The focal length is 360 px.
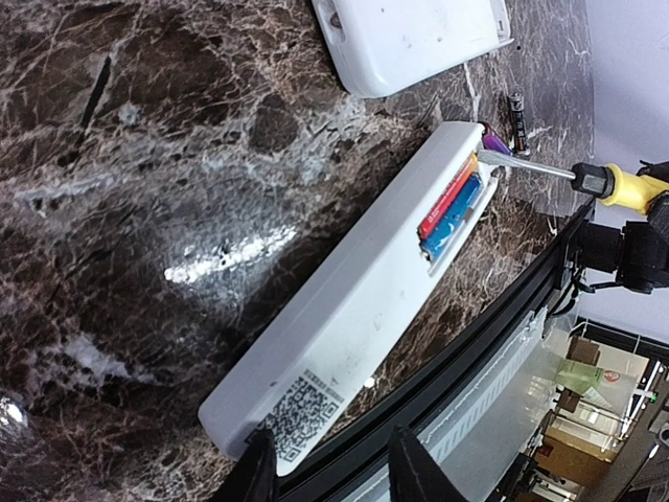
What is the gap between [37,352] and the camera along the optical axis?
0.07 metres

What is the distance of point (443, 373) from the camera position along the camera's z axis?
205 mm

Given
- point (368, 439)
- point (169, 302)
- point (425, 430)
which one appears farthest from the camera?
point (425, 430)

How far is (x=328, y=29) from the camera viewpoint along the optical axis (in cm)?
9.1

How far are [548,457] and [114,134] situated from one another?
19.537ft

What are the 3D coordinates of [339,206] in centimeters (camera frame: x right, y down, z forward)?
(0.5, -1.5, 11.9)

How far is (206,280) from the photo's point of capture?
93mm

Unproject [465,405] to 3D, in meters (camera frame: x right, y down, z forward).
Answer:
(0.105, 0.114, 0.239)

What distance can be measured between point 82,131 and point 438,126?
136mm

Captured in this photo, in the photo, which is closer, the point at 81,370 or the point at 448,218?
the point at 81,370

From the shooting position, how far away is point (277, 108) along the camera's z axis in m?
0.10

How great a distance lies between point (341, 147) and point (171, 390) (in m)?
0.09

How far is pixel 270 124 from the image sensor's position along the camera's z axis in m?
0.10

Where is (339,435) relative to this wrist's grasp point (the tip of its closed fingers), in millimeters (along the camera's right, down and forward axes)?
(4, 29, 57)

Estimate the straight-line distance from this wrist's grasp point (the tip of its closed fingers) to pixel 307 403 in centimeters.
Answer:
1.4

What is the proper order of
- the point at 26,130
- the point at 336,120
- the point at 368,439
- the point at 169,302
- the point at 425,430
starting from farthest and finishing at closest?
the point at 425,430 > the point at 368,439 > the point at 336,120 > the point at 169,302 > the point at 26,130

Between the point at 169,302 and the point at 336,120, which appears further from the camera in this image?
the point at 336,120

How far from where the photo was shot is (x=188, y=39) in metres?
0.07

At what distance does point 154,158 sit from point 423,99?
11.0 cm

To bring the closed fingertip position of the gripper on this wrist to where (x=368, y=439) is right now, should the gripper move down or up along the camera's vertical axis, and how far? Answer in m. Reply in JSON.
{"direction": "down", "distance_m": 0.042}

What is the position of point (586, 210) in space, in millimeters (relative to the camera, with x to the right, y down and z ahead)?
(401, -64, 447)

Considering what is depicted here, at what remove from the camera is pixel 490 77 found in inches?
6.83

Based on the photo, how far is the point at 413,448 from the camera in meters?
0.08

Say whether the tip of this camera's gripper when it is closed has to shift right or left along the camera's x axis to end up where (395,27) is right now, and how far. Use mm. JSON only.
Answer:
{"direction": "right", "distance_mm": 19}

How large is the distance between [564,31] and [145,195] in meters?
0.44

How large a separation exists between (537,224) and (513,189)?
0.08 meters

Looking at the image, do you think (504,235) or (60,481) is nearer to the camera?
(60,481)
